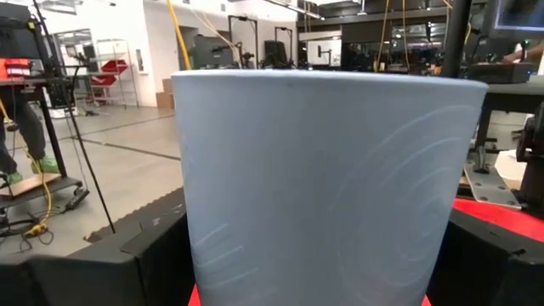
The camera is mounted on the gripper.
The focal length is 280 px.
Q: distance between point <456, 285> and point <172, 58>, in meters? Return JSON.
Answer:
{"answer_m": 6.84}
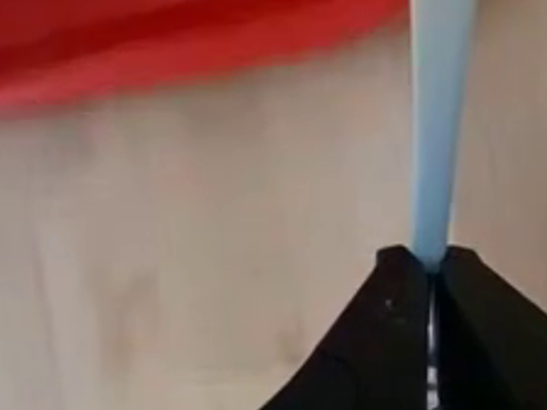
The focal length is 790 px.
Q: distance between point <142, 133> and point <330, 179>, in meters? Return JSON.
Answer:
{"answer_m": 0.06}
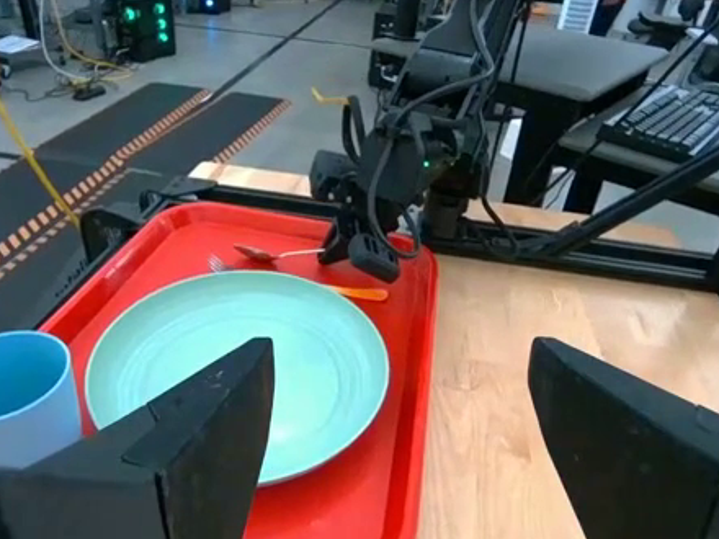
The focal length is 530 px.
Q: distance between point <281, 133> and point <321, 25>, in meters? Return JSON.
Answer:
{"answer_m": 2.92}
